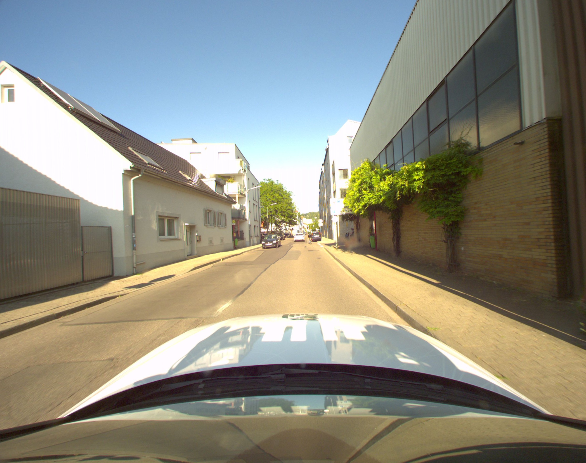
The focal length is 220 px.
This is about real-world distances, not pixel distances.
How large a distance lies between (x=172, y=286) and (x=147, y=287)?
1.04m

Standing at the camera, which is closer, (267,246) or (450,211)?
(450,211)

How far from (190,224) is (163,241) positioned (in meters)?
2.61

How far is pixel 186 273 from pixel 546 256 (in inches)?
457

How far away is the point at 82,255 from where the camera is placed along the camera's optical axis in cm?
792

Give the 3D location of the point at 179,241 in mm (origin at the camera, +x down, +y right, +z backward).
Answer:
(657, -7088, -13247)

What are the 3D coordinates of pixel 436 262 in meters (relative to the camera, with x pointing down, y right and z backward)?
(1.05, 4.60, -7.24)

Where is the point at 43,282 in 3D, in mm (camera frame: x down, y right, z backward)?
(1556, -7695, -6656)

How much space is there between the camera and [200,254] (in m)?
15.5

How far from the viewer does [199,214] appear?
51.1 ft

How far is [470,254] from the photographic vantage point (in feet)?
18.5

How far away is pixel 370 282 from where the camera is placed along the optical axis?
602 cm

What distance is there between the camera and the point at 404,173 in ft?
20.4

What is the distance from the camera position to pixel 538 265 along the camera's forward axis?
12.8 ft

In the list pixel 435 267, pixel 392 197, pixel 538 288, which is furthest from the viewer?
pixel 392 197

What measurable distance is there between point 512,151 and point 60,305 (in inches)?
446

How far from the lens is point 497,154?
4635 millimetres

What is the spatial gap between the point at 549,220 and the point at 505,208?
0.87 metres

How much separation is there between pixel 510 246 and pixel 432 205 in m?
2.17

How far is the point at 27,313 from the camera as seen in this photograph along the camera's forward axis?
17.6 feet

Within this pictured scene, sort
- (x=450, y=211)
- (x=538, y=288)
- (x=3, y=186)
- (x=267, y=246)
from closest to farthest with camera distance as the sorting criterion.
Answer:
1. (x=538, y=288)
2. (x=450, y=211)
3. (x=3, y=186)
4. (x=267, y=246)

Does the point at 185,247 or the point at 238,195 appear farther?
the point at 238,195
